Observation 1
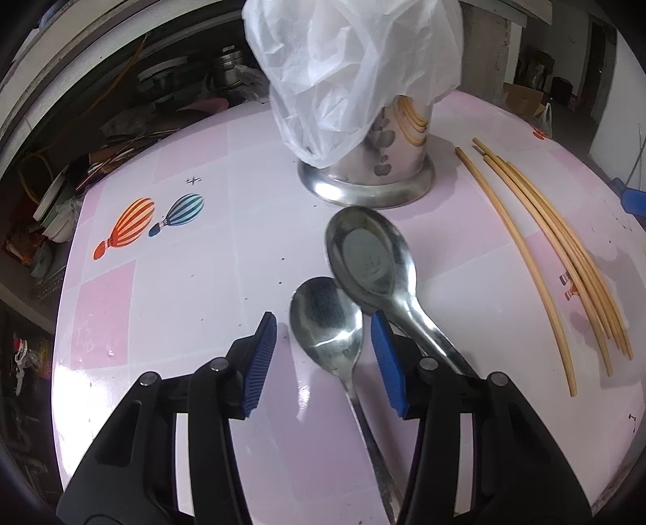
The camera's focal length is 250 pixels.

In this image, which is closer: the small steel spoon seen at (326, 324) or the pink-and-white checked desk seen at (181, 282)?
the small steel spoon
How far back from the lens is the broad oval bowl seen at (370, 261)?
~13.0 cm
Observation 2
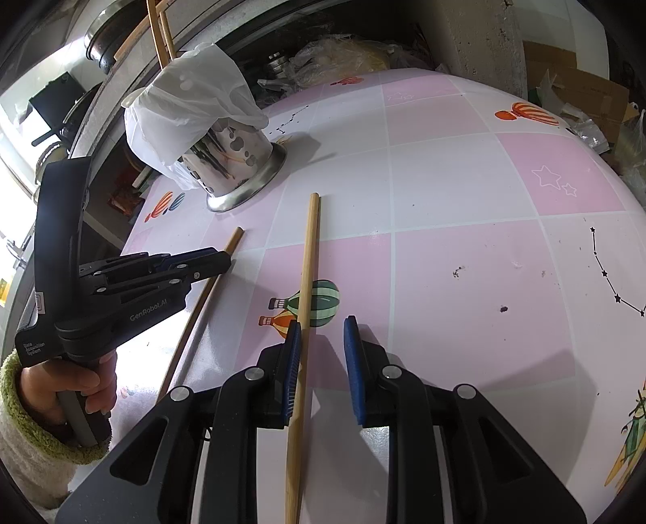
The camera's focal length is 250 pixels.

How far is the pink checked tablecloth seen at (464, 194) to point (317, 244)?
~10.7 cm
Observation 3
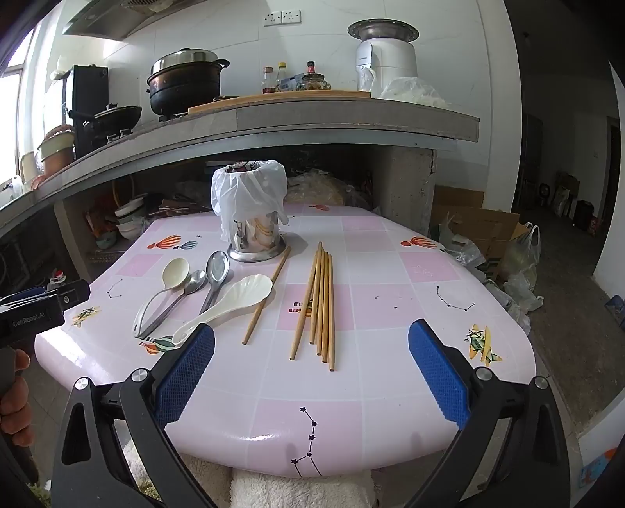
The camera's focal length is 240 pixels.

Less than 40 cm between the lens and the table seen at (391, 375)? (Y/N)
Y
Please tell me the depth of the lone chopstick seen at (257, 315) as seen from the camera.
~31.0 cm
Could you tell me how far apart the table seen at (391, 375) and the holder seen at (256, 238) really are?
~31.6 cm
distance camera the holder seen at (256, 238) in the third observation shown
~42.5 cm
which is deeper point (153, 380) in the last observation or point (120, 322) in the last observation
point (120, 322) in the last observation
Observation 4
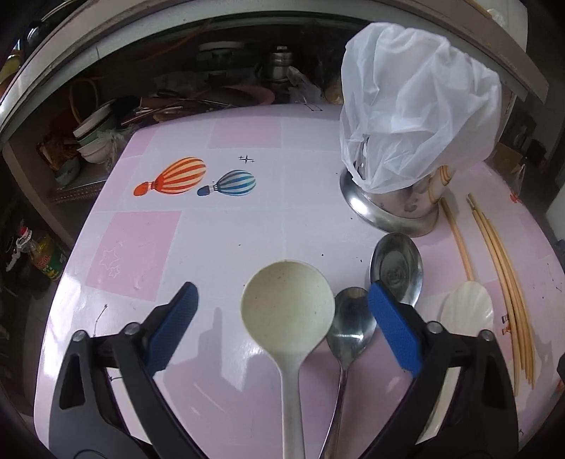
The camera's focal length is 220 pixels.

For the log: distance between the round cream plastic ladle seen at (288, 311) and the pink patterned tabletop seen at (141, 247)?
~14.7 cm
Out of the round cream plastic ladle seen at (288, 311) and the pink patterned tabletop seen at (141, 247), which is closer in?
the round cream plastic ladle
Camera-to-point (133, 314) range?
~13.1 cm
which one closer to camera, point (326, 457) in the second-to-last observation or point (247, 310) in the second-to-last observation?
point (326, 457) in the second-to-last observation
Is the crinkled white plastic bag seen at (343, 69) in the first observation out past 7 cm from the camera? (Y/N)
Y
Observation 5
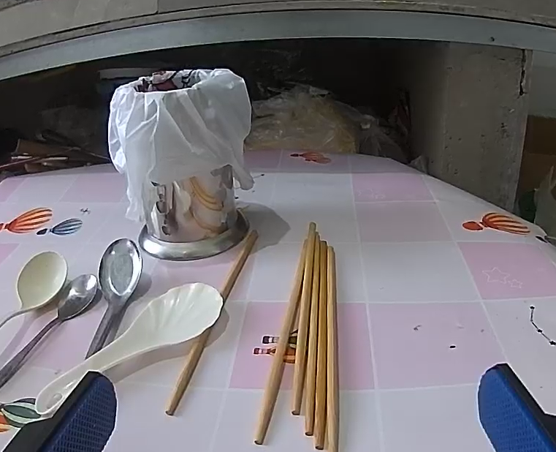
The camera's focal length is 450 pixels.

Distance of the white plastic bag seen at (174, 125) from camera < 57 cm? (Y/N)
Y
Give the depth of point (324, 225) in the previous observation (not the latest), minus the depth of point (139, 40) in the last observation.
-37.4 cm
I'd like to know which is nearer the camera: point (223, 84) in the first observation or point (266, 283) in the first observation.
point (266, 283) in the first observation
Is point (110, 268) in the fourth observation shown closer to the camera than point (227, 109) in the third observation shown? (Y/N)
Y
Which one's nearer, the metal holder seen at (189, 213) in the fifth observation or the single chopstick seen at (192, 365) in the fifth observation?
the single chopstick
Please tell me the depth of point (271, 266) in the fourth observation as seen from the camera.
~13.1 cm
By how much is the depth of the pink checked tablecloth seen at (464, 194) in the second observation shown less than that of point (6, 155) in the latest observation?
78.4 cm
